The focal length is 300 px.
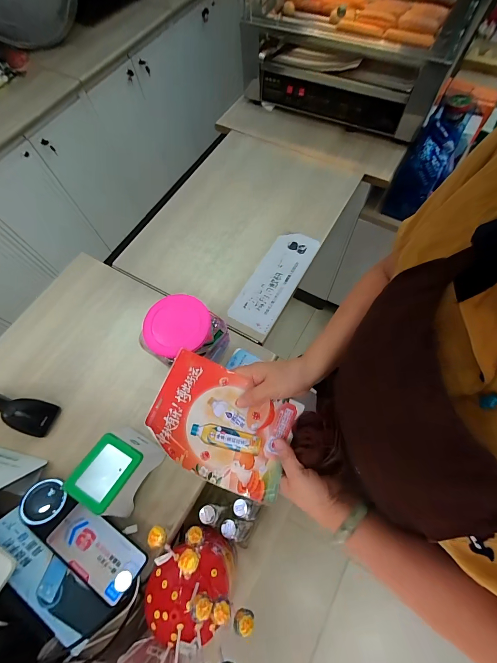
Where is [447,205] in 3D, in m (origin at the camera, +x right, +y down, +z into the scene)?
(0.178, -0.113, 0.266)

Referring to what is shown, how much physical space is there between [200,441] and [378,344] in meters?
0.270

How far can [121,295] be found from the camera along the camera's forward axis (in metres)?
0.726

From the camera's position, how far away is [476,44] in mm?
1033

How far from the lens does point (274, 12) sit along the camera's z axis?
831 mm

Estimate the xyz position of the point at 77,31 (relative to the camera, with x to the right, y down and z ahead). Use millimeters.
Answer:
(-755, -1328, 1311)

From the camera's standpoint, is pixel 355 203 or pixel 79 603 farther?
pixel 355 203

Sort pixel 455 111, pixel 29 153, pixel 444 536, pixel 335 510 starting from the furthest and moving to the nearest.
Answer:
pixel 29 153
pixel 455 111
pixel 335 510
pixel 444 536

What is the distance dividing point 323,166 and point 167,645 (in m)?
1.100

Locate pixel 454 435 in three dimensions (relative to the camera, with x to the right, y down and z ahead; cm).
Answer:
(15.5, 7.8, 22.3)

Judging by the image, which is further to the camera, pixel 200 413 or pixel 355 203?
pixel 355 203

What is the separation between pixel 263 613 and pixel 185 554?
5.084ft

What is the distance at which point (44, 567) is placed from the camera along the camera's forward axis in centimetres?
45.6

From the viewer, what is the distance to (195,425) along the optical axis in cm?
42.2

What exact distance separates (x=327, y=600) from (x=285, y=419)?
5.751ft

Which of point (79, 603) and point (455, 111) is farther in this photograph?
point (455, 111)

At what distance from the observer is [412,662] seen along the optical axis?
141.8 centimetres

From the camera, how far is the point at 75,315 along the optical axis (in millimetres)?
702

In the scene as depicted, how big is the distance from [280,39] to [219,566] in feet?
4.285

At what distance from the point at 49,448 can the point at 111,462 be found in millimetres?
153

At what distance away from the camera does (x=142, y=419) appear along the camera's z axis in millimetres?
606

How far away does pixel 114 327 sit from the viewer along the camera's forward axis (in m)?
0.688

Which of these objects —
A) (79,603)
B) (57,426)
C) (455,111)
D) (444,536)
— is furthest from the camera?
(455,111)
